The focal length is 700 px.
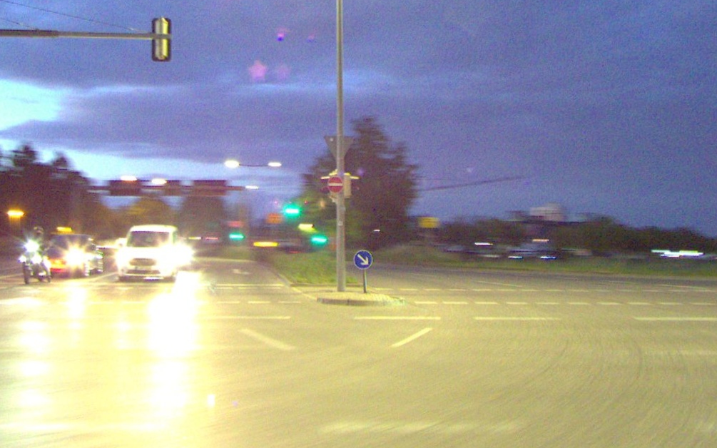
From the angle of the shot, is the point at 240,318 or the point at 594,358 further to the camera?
the point at 240,318

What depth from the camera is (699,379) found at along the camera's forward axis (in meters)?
8.12

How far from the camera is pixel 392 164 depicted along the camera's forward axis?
188ft

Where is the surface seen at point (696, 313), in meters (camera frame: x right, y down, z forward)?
(6.37, 1.64, 14.57)

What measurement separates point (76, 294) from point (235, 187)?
2173 inches

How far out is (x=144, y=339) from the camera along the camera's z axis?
32.2 feet

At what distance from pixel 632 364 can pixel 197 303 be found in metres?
8.78

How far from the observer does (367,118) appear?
196 ft

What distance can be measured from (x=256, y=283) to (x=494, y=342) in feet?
38.6

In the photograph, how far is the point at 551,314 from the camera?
13.8 m

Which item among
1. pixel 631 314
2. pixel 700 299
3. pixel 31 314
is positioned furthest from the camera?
pixel 700 299

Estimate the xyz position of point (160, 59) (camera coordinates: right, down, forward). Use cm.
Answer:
(-454, -362, 1558)

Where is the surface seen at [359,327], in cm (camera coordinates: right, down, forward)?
(-1, 161, 1148)

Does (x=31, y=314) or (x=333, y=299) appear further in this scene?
(x=333, y=299)

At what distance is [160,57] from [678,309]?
480 inches

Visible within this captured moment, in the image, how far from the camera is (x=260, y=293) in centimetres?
1742

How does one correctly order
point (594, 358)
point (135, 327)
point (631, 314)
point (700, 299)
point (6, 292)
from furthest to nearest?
point (700, 299), point (6, 292), point (631, 314), point (135, 327), point (594, 358)

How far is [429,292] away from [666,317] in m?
6.21

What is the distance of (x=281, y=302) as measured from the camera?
1544 cm

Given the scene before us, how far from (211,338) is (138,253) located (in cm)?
1240

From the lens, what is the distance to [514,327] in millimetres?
11932

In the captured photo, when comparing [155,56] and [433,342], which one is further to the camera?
[155,56]

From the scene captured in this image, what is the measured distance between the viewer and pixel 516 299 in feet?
55.9
